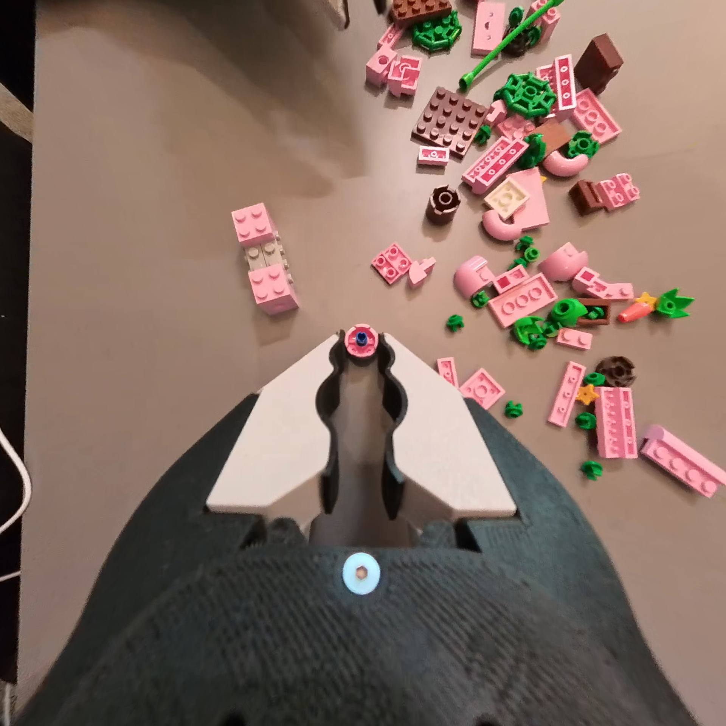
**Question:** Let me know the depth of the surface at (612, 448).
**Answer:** ~141mm

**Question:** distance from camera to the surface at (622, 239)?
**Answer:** ~162mm

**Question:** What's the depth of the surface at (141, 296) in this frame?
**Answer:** ~162mm

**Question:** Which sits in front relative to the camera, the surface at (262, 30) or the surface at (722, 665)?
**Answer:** the surface at (722, 665)

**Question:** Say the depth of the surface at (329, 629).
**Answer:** ~44mm

